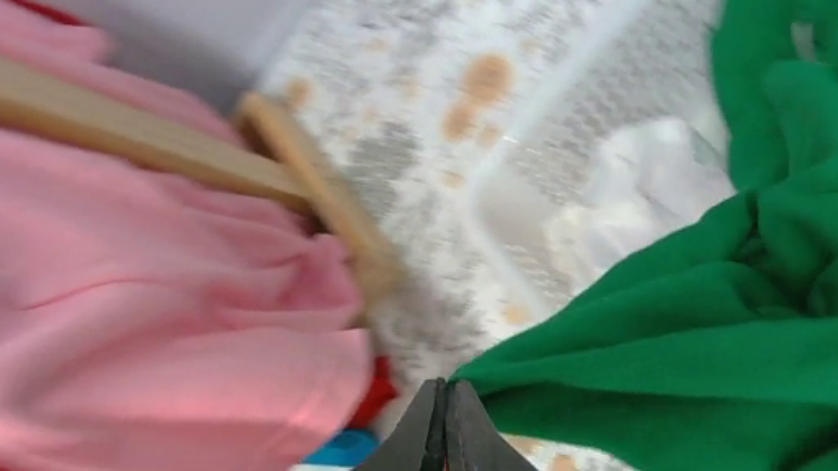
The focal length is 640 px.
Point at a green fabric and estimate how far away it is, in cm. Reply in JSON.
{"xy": [768, 355], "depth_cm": 19.5}
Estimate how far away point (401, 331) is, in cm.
55.0
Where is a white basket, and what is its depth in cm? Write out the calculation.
Position in the image: (637, 69)
Opposite edges: (603, 21), (713, 119)
Apparent size = sqrt((713 - 603)^2 + (119 - 21)^2) = 147 px
Physical size ≈ 9.7 cm
Depth = focal length * physical size / apparent size = 640 * 9.7 / 147 = 42.2 cm
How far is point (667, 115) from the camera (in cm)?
43.7
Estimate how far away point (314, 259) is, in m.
0.496
